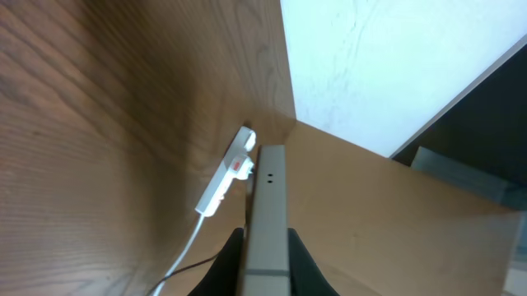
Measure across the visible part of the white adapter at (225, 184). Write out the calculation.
Physical size ≈ 21.0 cm
Edge pixels: (208, 216), (255, 132)
Apparent size = √((255 − 208)² + (216 − 132)²) = 96 px
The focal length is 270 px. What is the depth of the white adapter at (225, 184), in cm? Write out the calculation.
Distance = focal length × physical size ÷ apparent size = 270 × 21.0 ÷ 96 = 59.1 cm
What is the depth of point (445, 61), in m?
0.435
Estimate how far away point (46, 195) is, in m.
0.243
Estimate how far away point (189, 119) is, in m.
0.399
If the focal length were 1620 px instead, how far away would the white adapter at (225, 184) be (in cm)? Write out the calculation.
Distance = focal length × physical size ÷ apparent size = 1620 × 21.0 ÷ 96 = 354.4 cm
